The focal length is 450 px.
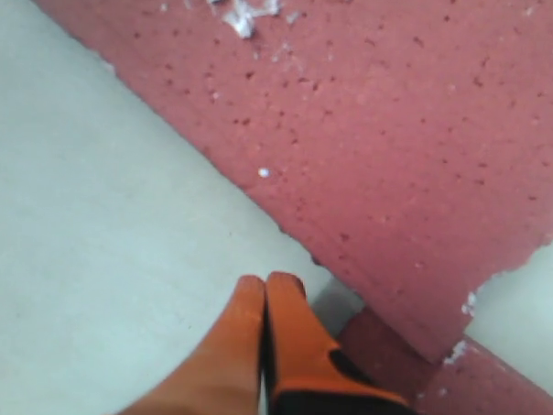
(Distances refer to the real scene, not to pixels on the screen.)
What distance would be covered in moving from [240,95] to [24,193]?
84 millimetres

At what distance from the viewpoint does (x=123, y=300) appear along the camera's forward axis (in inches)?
6.15

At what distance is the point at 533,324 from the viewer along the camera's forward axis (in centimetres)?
19.5

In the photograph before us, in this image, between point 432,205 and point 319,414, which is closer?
point 319,414

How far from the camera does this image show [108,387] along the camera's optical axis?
6.36 inches

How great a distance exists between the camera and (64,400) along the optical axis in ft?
0.523

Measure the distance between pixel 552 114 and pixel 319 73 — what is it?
6.2cm

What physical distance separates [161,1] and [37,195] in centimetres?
8.1

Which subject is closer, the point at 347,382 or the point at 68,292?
the point at 347,382

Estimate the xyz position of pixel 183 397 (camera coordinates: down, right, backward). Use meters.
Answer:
(0.027, -0.013, -0.066)

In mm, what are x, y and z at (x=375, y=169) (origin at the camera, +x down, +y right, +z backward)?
(-9, 25, -113)

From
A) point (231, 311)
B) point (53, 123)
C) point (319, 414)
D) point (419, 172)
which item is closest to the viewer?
point (319, 414)

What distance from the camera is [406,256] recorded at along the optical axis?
0.396ft

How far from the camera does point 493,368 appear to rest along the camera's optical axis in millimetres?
133

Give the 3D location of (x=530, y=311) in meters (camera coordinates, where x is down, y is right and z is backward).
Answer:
(0.043, 0.105, -0.193)

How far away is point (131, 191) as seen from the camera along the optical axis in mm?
149

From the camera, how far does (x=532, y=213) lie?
0.123 metres

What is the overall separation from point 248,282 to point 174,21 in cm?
6.2

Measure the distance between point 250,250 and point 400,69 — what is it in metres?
0.082

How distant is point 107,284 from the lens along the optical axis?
154 millimetres

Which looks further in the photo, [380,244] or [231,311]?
[380,244]

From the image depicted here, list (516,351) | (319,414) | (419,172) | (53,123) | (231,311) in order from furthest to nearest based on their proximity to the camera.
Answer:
(516,351) → (53,123) → (419,172) → (231,311) → (319,414)

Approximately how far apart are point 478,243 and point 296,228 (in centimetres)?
5.0
